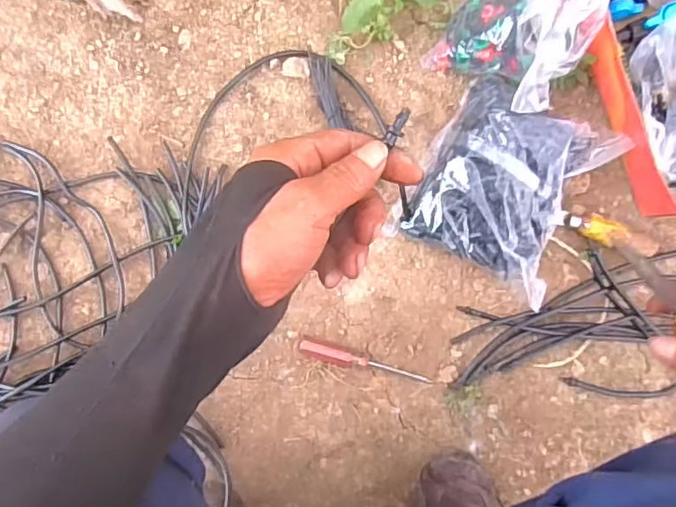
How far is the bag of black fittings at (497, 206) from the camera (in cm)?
61.0
